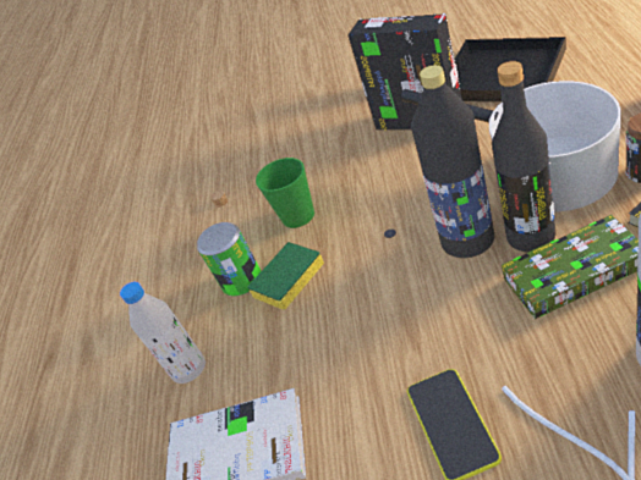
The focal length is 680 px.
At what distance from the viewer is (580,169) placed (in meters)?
1.009

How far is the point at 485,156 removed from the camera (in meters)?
1.223

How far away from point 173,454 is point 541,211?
0.621 meters

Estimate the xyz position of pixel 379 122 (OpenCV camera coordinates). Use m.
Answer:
(0.120, -0.236, 1.368)

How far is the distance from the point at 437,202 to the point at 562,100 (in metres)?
0.333

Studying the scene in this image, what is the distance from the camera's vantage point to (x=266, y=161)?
1.423 m

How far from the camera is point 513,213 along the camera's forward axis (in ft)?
3.237

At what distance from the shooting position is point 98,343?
1.177m

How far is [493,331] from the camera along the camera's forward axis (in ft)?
3.102

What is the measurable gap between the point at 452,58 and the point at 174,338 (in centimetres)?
70.3

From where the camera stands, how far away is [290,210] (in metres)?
1.203

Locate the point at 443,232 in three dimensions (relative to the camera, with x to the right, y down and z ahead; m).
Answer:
(0.190, -0.011, 1.044)

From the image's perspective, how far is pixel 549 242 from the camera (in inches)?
40.32

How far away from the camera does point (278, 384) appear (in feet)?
3.270

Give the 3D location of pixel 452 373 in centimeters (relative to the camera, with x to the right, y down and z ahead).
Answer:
(17.7, 18.0, 90.8)

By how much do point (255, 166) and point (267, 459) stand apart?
0.695 metres
